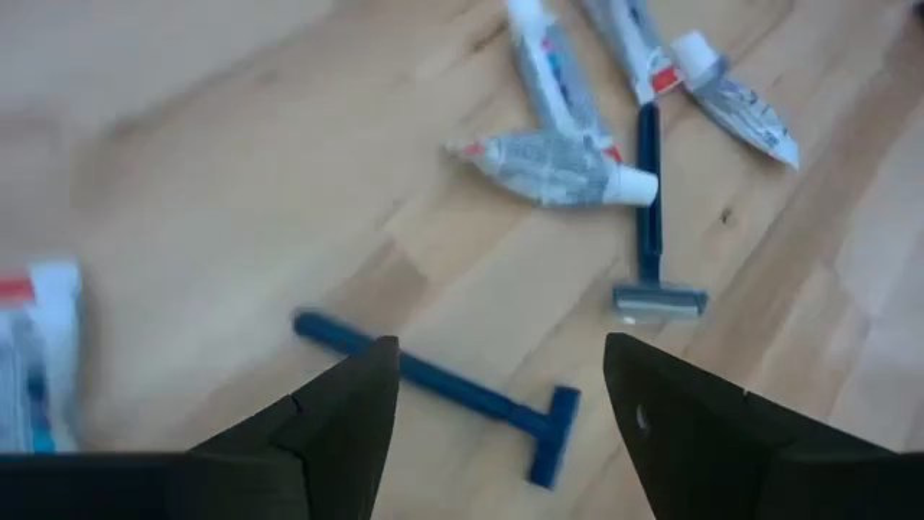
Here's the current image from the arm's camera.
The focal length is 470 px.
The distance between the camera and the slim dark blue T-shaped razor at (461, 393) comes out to 18.0cm.
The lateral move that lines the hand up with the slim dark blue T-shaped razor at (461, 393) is 1.2cm left.
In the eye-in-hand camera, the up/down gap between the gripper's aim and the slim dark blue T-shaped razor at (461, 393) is 5.3cm down.
